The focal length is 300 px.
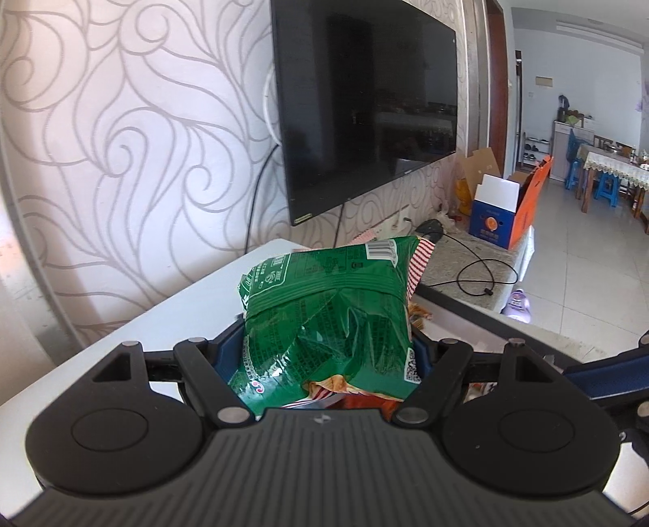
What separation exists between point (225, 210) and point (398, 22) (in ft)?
2.18

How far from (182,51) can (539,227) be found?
3.08m

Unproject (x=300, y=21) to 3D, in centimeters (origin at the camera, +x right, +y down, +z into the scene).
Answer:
(-4.1, -41.4, 42.2)

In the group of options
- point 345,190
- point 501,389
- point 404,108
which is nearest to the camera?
point 501,389

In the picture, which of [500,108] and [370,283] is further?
[500,108]

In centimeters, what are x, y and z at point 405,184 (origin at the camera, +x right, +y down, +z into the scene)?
(29.4, -25.5, 105.7)

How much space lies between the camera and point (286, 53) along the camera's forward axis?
430mm

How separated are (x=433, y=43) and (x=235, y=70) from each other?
0.72 metres

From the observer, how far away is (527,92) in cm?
369.5

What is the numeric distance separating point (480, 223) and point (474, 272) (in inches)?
12.06

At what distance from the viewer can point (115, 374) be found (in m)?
0.07

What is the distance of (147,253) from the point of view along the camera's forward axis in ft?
1.49

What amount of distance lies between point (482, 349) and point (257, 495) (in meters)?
0.29

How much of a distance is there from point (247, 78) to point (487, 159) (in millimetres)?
1287

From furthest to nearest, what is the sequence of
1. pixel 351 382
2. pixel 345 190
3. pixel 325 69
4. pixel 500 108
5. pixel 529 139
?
pixel 529 139 → pixel 500 108 → pixel 345 190 → pixel 325 69 → pixel 351 382

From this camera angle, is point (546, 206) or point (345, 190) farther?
point (546, 206)

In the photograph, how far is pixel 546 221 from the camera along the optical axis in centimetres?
251.6

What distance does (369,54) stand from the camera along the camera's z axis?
0.58 m

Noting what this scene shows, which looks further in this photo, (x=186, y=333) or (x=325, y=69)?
(x=325, y=69)

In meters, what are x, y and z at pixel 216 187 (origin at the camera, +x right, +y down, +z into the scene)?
(-0.195, -0.122, 0.519)

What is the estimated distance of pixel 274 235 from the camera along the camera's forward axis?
0.66 m

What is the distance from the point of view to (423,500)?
3.5 centimetres

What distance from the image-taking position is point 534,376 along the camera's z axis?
7.2 centimetres
